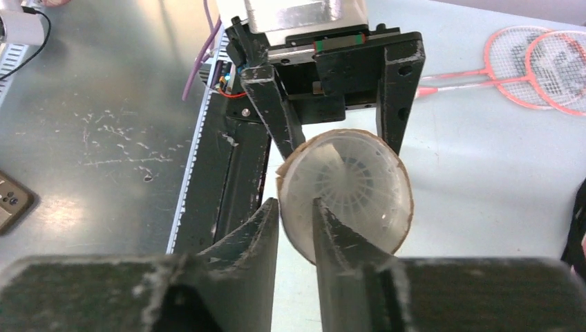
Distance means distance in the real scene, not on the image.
the spot at (x=312, y=233) distance from the spot at (x=338, y=158): 1.5 inches
distance the spot at (x=336, y=175) to the spot at (x=399, y=175): 1.2 inches
which nearer the spot at (x=399, y=175) or the spot at (x=551, y=68): the spot at (x=399, y=175)
Distance (the spot at (x=551, y=68), the spot at (x=69, y=117)): 37.3 inches
the spot at (x=392, y=63) camera range: 6.3 inches
